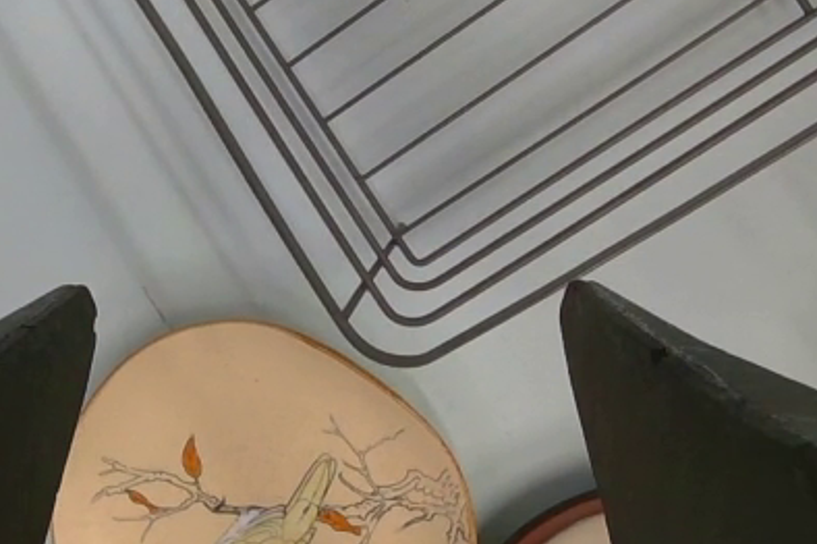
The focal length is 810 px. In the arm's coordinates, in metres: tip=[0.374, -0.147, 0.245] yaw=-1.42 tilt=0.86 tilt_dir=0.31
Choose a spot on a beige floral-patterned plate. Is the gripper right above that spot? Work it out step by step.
Beige floral-patterned plate: pixel (266, 522)
Where the gripper would land: (422, 226)
Error right in the picture ~ -0.078 m
Error up in the picture ~ -0.145 m
Picture right, in the arm's axes = (cos(yaw), sin(yaw)) = (cos(-1.42), sin(-1.42)) = (0.150, -0.989)
Picture up, in the arm's axes = (-sin(yaw), cos(yaw)) = (0.989, 0.150)
Move = error right * picture right + error up * picture up = -0.078 * (0.150, -0.989) + (-0.145) * (0.989, 0.150) = (-0.155, 0.055) m
Goal = tip + move = (0.374, -0.147) + (-0.155, 0.055) = (0.219, -0.092) m
Length of the move = sqrt((-0.155)**2 + 0.055**2) = 0.164 m
Lined up (within 0.02 m)? 0.164 >= 0.02, so no
